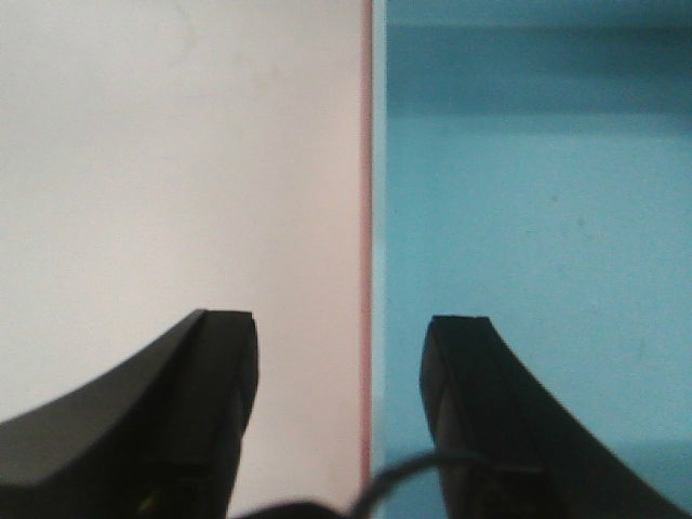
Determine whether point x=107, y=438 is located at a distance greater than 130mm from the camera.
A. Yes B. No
B
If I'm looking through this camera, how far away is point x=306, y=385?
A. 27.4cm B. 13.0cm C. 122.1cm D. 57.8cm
A
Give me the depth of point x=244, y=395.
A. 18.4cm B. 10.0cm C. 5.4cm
B
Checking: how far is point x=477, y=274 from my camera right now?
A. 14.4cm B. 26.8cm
B
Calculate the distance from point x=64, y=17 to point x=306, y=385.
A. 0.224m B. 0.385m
A
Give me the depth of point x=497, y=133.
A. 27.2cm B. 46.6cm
A
